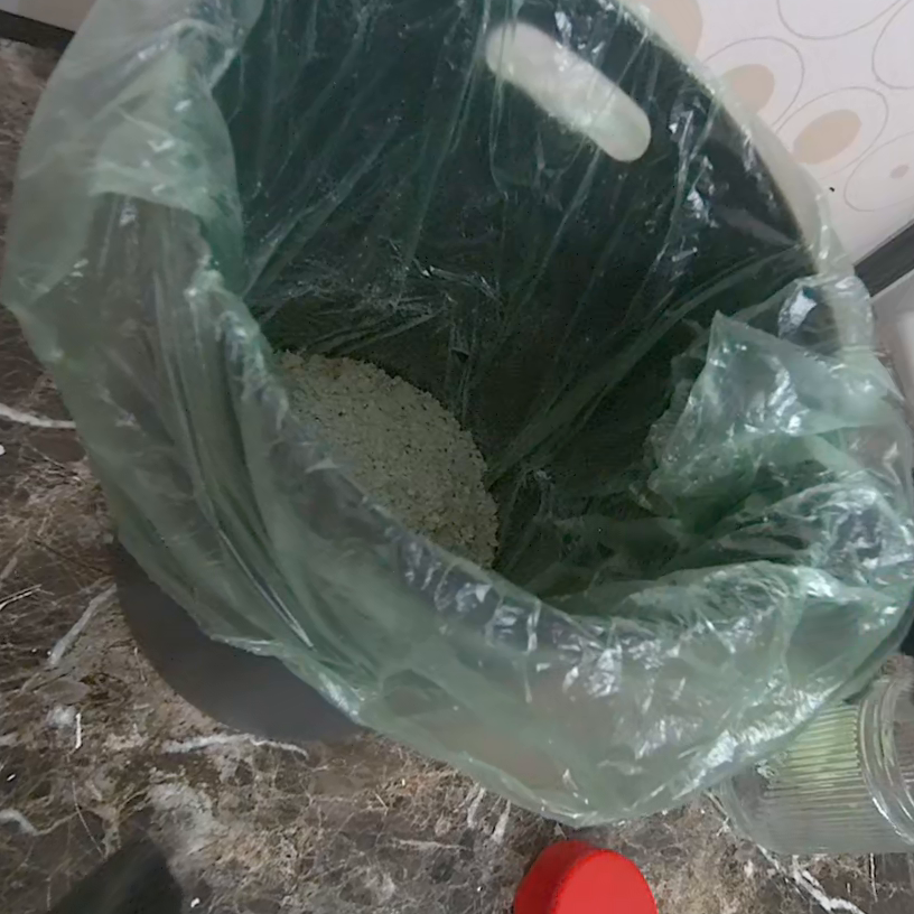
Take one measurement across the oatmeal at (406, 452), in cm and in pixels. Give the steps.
True size ≈ 13.2 cm
Edge pixels: (301, 354), (496, 537)
Size in pixels = sqrt((496 - 301)^2 + (537 - 354)^2) = 267 px
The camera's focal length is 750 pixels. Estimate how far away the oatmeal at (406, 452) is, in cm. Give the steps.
Distance = focal length * true size / size in pixels = 750 * 13.2 / 267 = 37.1 cm
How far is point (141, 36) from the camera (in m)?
0.143
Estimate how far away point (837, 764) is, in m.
0.382
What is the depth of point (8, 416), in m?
0.331
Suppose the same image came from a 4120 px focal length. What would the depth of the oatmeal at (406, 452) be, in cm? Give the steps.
Distance = focal length * true size / size in pixels = 4120 * 13.2 / 267 = 203.7 cm
